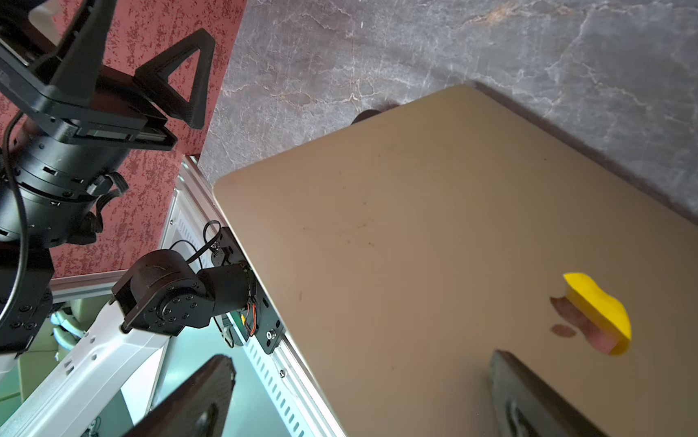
The spot at <421, 333> appears at a camera distance of 10.0 centimetres.
The camera is separated from the spot at <97, 271> by 59.8 centimetres.
The camera is separated from the spot at <335, 408> by 8.5 centimetres.
The range from the camera to the spot at <118, 14> is 40.2 centimetres.
The depth of the spot at <532, 185> is 16.1 centimetres.
The z-distance from the camera to the spot at <635, 76> is 17.2 centimetres.
The photo places the spot at <644, 93> at a depth of 17.0 centimetres.
